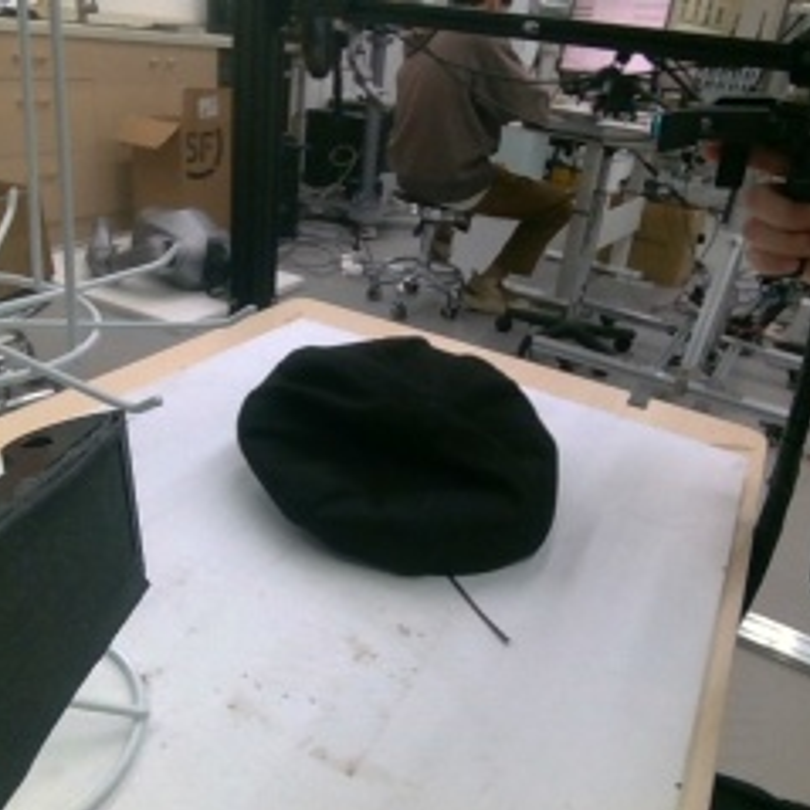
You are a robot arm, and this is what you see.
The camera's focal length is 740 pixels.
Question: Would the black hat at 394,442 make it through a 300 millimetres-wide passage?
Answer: Yep.

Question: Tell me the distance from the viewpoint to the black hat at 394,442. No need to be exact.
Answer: 505 millimetres.

